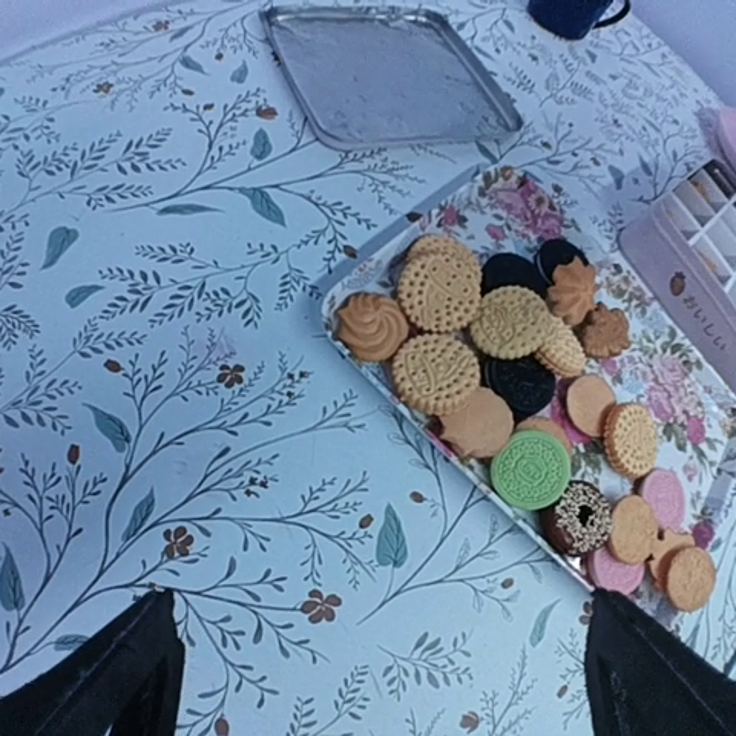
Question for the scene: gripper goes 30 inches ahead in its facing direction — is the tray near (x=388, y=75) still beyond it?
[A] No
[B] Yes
[A]
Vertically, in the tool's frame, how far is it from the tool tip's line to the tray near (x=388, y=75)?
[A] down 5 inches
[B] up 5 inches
[B]
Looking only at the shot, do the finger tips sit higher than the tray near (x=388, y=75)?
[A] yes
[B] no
[B]
